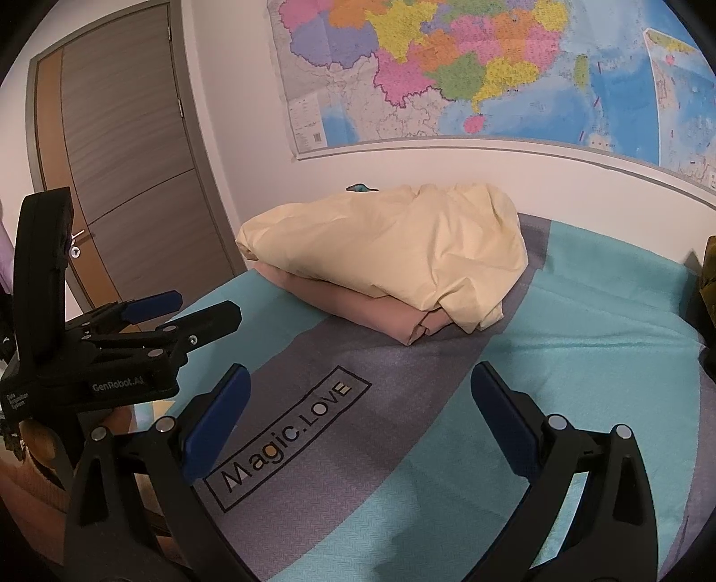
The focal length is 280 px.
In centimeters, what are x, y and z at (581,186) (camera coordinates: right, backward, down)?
(29.4, -25.3, -14.6)

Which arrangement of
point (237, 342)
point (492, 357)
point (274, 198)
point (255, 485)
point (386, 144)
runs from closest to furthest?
point (255, 485) < point (492, 357) < point (237, 342) < point (386, 144) < point (274, 198)

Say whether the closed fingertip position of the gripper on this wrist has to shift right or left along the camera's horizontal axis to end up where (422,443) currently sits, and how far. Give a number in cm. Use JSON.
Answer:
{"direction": "right", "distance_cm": 4.8}

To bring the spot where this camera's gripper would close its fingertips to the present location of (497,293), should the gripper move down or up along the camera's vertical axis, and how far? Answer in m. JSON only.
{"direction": "up", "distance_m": 0.040}

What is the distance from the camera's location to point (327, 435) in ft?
0.70

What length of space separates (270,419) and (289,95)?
27.35 inches

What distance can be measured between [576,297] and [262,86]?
84.9 cm

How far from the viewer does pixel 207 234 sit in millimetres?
1108

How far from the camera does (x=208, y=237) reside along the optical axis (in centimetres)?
111.7

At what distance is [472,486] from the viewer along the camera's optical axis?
15.2 cm

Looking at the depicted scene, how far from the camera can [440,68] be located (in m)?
0.29

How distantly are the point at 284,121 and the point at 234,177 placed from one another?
1.790 feet

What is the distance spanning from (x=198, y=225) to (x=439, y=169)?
3.561 feet

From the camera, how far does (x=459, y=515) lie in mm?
137

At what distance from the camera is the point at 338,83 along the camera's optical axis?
429 millimetres

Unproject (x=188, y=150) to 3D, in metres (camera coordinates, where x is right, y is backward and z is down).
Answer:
(-0.769, -0.920, -0.655)

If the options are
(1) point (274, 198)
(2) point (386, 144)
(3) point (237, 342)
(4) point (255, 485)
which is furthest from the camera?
(1) point (274, 198)

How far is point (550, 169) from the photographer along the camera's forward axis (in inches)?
10.92

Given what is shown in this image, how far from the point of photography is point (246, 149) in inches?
32.58

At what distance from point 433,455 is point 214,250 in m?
1.27

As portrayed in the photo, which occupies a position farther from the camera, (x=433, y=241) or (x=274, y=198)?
(x=274, y=198)

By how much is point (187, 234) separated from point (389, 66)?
1085 millimetres

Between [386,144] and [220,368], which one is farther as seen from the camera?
[386,144]

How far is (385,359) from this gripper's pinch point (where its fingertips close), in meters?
0.14

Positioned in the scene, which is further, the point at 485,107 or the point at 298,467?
the point at 485,107

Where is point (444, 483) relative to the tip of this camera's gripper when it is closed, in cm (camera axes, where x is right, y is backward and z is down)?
(6.0, -3.1, 10.0)

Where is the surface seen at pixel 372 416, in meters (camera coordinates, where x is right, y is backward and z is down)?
(0.011, -0.222, 0.103)
